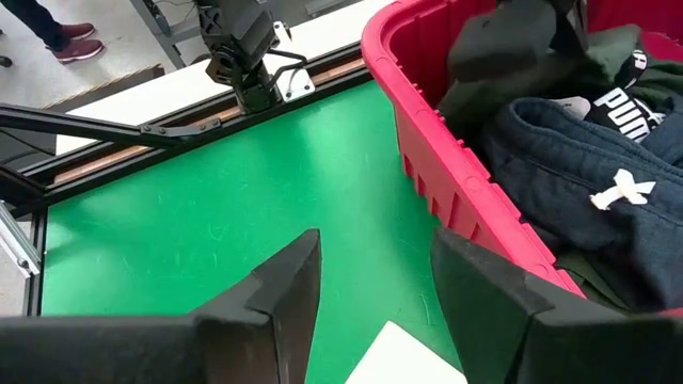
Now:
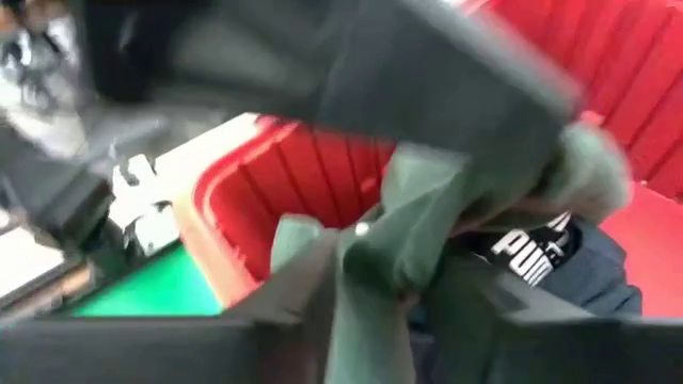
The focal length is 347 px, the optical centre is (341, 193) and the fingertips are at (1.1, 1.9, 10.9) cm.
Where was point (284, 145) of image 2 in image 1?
[454, 7]
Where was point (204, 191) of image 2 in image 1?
[387, 33]
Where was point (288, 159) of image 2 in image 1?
[451, 22]
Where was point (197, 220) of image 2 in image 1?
[385, 53]
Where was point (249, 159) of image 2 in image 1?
[424, 14]
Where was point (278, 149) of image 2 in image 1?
[448, 11]
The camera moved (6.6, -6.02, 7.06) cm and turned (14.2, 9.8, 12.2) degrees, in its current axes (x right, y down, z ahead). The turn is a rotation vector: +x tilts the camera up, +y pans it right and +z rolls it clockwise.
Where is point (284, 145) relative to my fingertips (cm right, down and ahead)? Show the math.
In image 1: (454, 7)
Lens distortion: small
With the camera's turn undone = (454, 7) rotated by (-14.2, -9.8, -12.2) degrees = (356, 99)
Parallax in x = 356 - 284 = 72 px
Pixels from centre = 356 - 341 = 15 px
Depth = (focal length * move right - pixels from centre * move ahead) / parallax = (347 * 6.6 - 15 * 7.06) / 72 = (2290.2 - 105.9) / 72 = 2184.3 / 72 = 30.3 cm
Right of the camera = (x - centre x) * depth / focal length = (284 - 341) * 30.3 / 347 = -5.0 cm
Down from the camera = (y - centre y) * depth / focal length = (145 - 193) * 30.3 / 347 = -4.2 cm
Offset = (right, down, depth) - fingertips = (-5.0, -4.2, 30.3) - (1.1, 1.9, 10.9) = (-6.1, -6.1, 19.4) cm
Is that point where the fingertips would close? no
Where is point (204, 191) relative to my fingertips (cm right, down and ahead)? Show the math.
In image 1: (387, 33)
Lens distortion: small
With the camera's turn undone = (387, 33) rotated by (-14.2, -9.8, -12.2) degrees = (303, 129)
Parallax in x = 303 - 204 = 99 px
Pixels from centre = 303 - 341 = -38 px
Depth = (focal length * move right - pixels from centre * move ahead) / parallax = (347 * 6.6 - (-38) * 7.06) / 99 = (2290.2 - (-268.28)) / 99 = 2558.48 / 99 = 25.8 cm
Right of the camera = (x - centre x) * depth / focal length = (204 - 341) * 25.8 / 347 = -10.2 cm
Down from the camera = (y - centre y) * depth / focal length = (191 - 193) * 25.8 / 347 = -0.1 cm
Offset = (right, down, depth) - fingertips = (-10.2, -0.1, 25.8) - (1.1, 1.9, 10.9) = (-11.3, -2.0, 14.9) cm
Is that point where the fingertips would close? no
